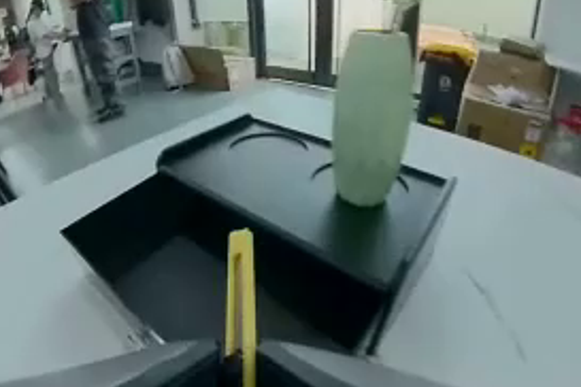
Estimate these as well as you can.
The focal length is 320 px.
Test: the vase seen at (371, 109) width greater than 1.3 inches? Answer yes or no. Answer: yes
